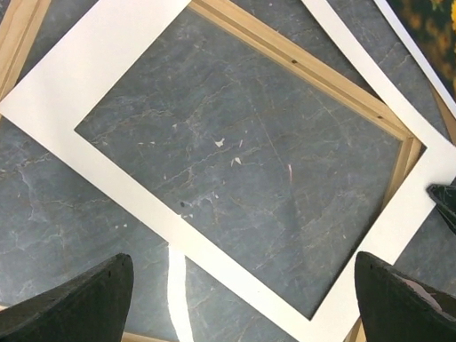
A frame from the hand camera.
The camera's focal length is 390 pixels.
- the pane forward distance from tips along the gripper's axis (mm): 212
- end effector lateral offset to the pane (mm; positive means right): +17
